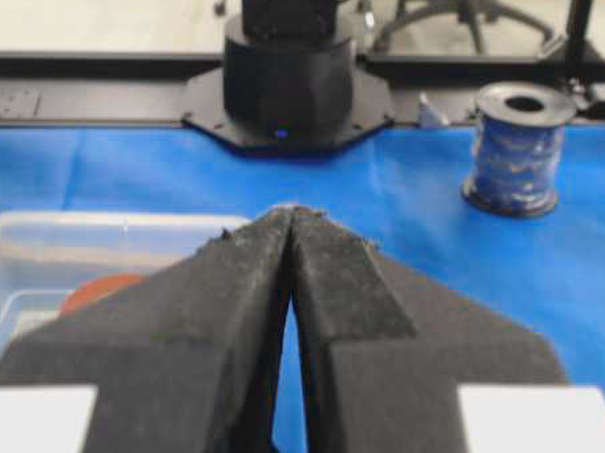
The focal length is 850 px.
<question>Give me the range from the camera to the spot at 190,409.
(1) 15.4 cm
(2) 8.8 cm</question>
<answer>2</answer>
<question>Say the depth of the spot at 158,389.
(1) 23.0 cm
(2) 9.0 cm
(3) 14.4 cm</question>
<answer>2</answer>
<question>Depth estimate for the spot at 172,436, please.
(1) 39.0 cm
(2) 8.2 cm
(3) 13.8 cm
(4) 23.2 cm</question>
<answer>2</answer>
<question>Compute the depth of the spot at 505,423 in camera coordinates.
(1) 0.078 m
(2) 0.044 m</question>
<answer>1</answer>
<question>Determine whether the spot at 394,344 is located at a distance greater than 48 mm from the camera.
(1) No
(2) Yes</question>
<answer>2</answer>
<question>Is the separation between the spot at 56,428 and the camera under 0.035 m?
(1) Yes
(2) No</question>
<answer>2</answer>
